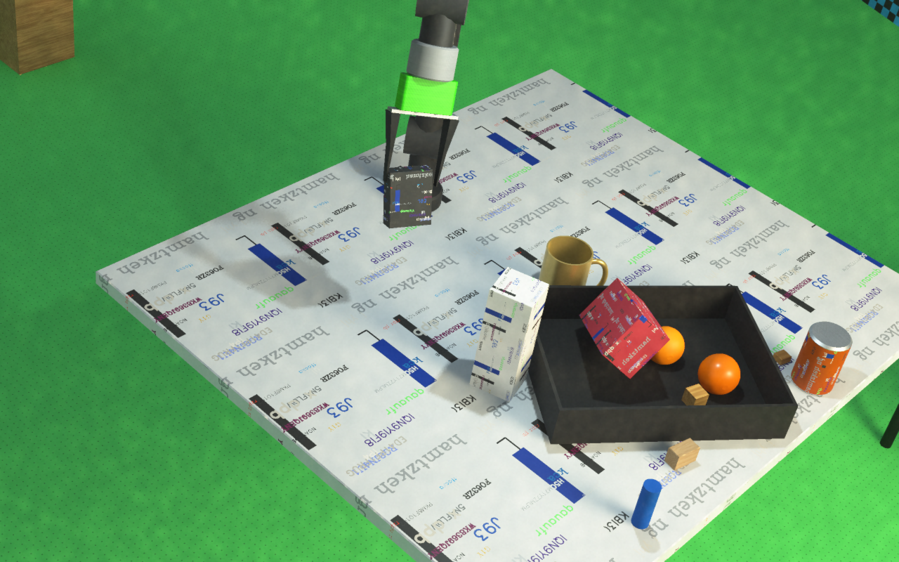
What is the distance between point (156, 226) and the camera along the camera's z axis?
351.6cm

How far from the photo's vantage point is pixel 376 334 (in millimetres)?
2294

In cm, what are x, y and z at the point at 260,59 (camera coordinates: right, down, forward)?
(-58.5, -68.5, 422.5)

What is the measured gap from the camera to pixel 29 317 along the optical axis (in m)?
3.188

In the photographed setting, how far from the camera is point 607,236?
2.605m

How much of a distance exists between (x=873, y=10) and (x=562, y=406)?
345.3 centimetres

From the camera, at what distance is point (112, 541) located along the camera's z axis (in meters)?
2.723

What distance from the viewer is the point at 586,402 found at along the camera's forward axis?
7.332 feet

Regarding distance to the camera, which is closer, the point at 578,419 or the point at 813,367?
the point at 578,419

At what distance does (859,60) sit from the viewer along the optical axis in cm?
480.2

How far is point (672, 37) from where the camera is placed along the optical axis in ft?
15.519

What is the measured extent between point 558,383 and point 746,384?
1.090 feet

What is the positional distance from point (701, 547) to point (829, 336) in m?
0.813

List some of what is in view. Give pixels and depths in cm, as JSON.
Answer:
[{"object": "box", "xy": [408, 197], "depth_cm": 217.0}]

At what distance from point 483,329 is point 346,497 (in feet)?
1.124

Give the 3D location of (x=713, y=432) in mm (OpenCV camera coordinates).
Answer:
(426, 244, 2200)

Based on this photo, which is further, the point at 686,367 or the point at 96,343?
the point at 96,343

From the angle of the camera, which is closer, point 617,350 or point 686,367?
point 617,350
